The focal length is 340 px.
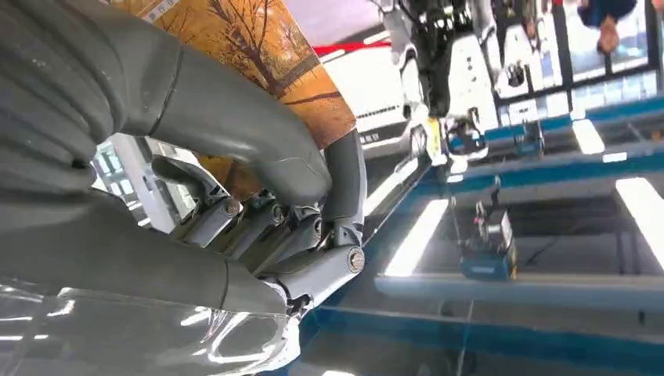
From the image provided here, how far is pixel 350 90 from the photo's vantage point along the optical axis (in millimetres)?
7746

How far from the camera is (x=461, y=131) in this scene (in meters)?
1.913

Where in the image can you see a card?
[269,55]

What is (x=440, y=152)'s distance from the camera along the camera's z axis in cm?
194.5
